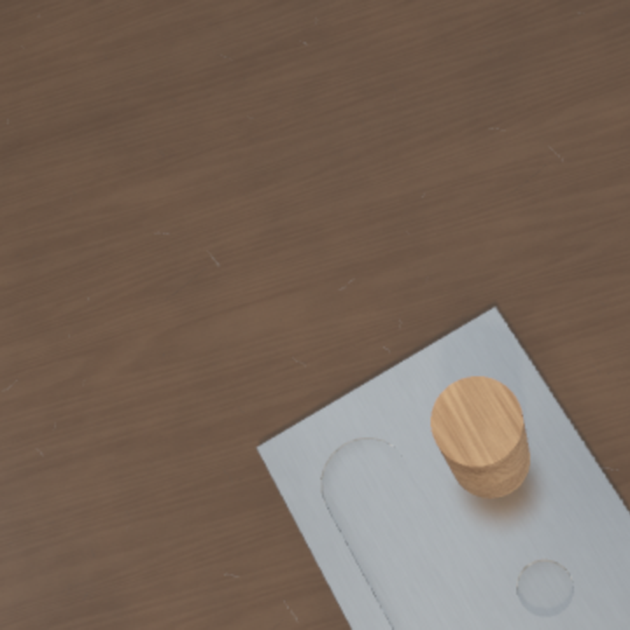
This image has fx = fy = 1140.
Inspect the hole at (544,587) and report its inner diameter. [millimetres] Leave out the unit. 22
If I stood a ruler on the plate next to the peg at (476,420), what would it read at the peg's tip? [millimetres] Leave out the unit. 67
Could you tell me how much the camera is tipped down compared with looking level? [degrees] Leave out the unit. 68
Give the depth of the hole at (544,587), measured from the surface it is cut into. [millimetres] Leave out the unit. 7
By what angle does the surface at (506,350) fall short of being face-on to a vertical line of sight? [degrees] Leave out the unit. 0
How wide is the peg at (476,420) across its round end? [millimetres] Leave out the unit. 33
